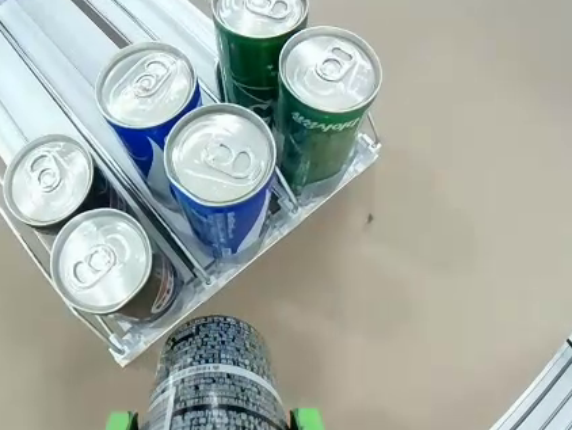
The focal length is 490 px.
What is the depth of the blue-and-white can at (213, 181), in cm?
22.3
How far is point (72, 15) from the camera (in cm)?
39.5
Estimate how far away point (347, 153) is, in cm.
28.4
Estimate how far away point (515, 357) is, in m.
0.329
